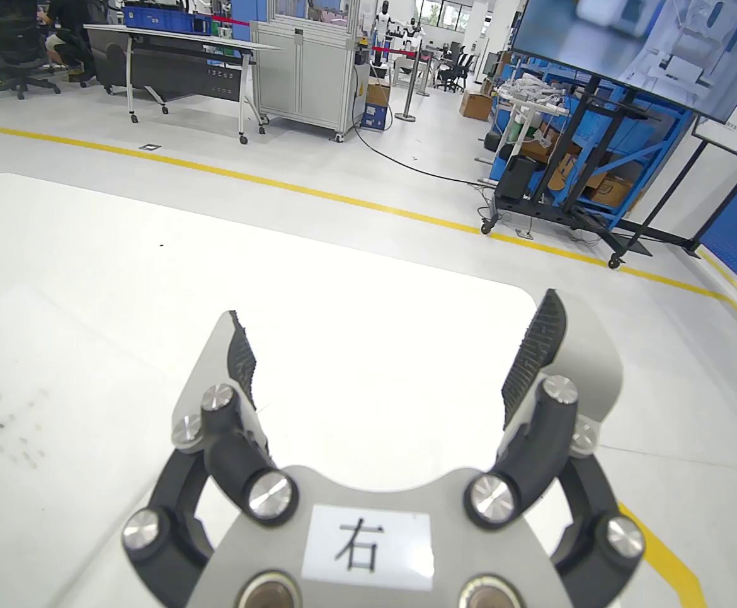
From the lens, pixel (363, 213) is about 2.09 meters away.
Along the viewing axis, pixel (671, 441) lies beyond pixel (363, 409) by 0.85 meters.
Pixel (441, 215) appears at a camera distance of 2.26 meters.
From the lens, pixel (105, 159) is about 2.02 meters away.
